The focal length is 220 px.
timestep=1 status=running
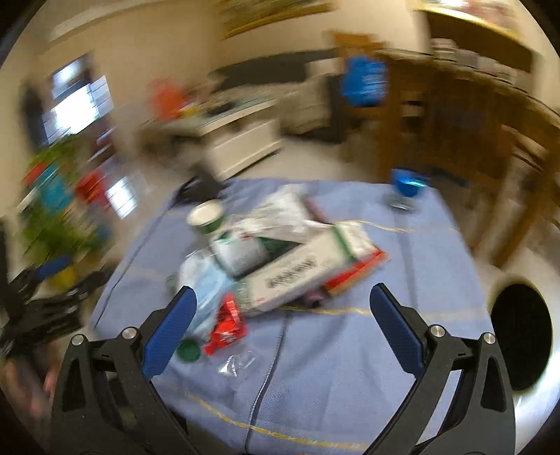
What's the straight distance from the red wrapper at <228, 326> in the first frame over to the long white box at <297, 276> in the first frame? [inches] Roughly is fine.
4 inches.

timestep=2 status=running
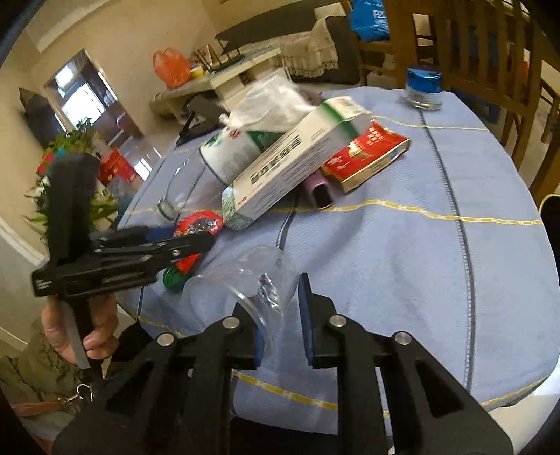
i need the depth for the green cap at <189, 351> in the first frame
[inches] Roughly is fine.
8 inches.

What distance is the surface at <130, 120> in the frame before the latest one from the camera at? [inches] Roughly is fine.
88 inches.

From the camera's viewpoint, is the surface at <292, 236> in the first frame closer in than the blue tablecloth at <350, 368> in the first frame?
No.

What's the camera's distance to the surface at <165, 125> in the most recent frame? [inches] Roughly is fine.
95 inches.

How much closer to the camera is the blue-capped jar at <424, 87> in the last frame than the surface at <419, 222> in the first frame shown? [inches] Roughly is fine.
4 inches.

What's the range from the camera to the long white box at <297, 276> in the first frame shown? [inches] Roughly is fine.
9 inches.

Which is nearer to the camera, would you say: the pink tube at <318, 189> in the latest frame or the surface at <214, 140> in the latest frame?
The pink tube at <318, 189> in the latest frame.

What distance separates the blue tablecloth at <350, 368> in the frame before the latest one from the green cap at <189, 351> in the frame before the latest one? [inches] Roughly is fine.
7 inches.

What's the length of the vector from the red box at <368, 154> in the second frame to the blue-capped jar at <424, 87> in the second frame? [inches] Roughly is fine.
7 inches.

